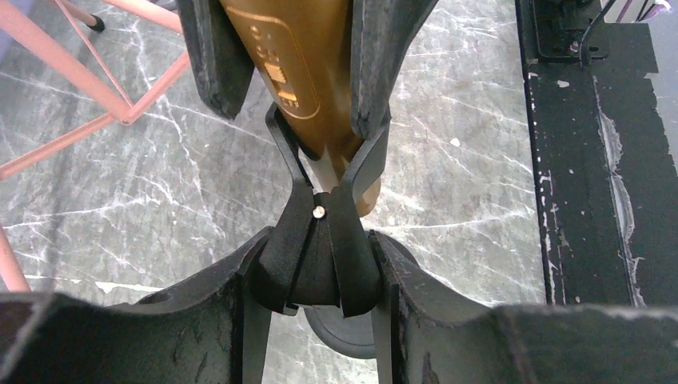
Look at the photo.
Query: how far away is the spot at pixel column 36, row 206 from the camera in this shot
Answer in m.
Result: ~0.398 metres.
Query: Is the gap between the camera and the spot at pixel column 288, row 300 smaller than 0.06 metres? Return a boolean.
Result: False
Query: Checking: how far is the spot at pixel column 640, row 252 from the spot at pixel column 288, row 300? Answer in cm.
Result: ~33.3 centimetres.
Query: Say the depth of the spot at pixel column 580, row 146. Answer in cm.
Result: ~33.3 centimetres.
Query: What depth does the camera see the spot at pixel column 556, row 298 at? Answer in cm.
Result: ~29.0 centimetres.
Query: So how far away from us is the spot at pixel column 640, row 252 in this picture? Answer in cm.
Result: ~29.0 centimetres.
